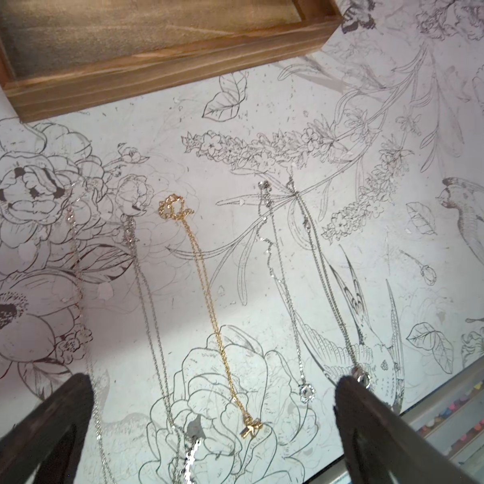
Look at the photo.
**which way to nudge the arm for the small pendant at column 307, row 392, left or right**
right

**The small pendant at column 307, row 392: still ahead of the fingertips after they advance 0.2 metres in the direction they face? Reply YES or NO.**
NO

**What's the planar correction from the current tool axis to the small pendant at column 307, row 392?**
0.078 metres right / 0.125 metres down

